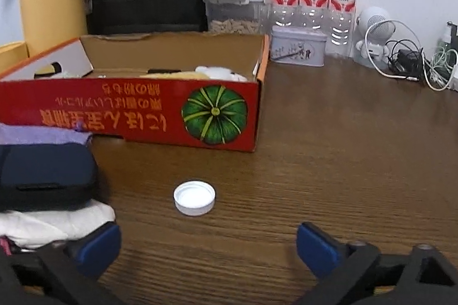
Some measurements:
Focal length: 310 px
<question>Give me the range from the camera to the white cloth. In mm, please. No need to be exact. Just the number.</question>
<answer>175</answer>
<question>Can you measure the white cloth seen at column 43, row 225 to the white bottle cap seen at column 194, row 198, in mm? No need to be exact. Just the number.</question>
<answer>108</answer>
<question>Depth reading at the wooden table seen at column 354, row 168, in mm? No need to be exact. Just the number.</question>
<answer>265</answer>
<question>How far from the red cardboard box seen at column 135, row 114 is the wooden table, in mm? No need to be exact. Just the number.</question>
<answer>212</answer>
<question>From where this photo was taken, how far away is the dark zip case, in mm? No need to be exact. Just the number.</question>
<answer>173</answer>
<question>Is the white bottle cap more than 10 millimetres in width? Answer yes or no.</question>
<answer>Yes.</answer>
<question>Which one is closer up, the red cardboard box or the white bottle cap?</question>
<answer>white bottle cap</answer>
